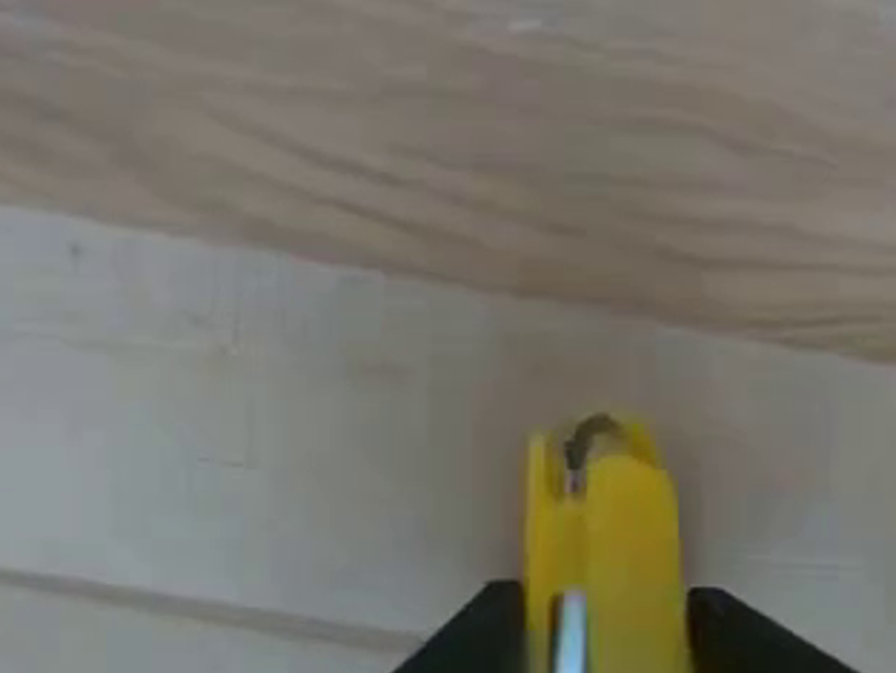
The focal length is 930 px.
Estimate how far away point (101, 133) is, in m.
0.09
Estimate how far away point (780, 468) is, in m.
0.11
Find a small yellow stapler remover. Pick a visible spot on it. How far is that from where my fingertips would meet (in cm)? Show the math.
Where the fingertips would meet: at (611, 621), depth ≈ 10.9 cm
Small yellow stapler remover: at (602, 602), depth ≈ 9.7 cm
Ahead = object depth - fingertip depth = 9.7 - 10.9 = -1.2 cm
Right of the fingertips ≈ -0.2 cm
Down from the fingertips ≈ -0.4 cm
Straight-line distance = √(ahead² + right² + down²) = √((-1.2)² + (-0.2)² + (-0.4)²) = 1.3 cm
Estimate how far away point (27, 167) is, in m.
0.10
